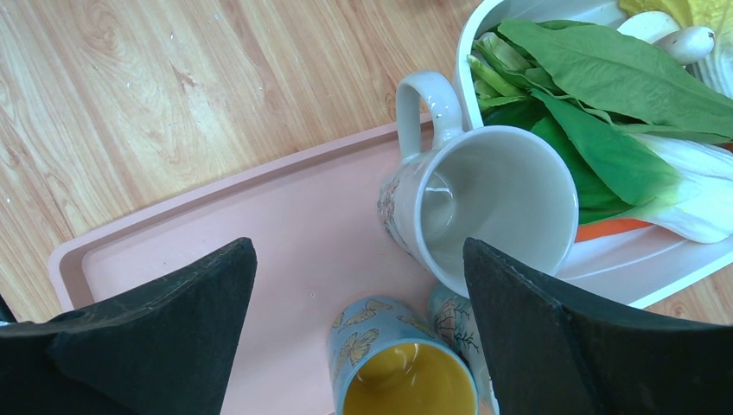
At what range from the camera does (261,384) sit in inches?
12.35

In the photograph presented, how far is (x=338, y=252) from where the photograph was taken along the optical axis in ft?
1.056

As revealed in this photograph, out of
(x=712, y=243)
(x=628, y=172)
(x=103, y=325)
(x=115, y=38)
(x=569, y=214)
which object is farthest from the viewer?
(x=712, y=243)

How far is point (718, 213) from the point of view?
11.92 inches

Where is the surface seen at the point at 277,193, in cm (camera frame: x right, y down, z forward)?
(-7.2, -1.0, 31.2)

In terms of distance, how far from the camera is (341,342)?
26.3 cm

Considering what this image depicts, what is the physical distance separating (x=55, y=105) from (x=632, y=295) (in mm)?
494

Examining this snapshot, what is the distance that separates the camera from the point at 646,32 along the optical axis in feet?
1.095

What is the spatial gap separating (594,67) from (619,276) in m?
0.187

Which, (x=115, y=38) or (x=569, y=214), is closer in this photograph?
(x=569, y=214)

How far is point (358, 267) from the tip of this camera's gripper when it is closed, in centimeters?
17.9

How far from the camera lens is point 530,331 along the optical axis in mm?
91

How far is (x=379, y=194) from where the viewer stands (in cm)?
30.1

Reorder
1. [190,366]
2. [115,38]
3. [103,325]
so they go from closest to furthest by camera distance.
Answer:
[103,325], [190,366], [115,38]

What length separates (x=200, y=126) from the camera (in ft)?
1.030

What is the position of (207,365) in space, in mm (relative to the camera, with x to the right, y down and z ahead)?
(-43, 45, 103)

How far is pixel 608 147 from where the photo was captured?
0.255 metres

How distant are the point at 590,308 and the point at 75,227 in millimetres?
359

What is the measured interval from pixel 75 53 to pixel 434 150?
302 millimetres

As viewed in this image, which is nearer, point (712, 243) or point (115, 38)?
point (115, 38)

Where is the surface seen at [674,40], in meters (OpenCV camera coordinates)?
(0.257, -0.136, 0.303)

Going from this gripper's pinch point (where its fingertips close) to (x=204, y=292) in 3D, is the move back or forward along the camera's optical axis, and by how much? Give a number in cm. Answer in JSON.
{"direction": "back", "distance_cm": 4.8}

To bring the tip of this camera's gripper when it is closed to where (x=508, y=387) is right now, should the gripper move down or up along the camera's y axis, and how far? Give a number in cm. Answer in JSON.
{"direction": "down", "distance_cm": 3.4}

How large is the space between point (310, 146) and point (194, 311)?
0.248 m

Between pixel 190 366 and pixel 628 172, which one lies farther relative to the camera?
pixel 628 172

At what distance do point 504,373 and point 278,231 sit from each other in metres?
0.235

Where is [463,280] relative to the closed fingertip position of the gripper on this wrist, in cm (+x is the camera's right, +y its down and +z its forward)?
(6.1, 2.3, 5.3)
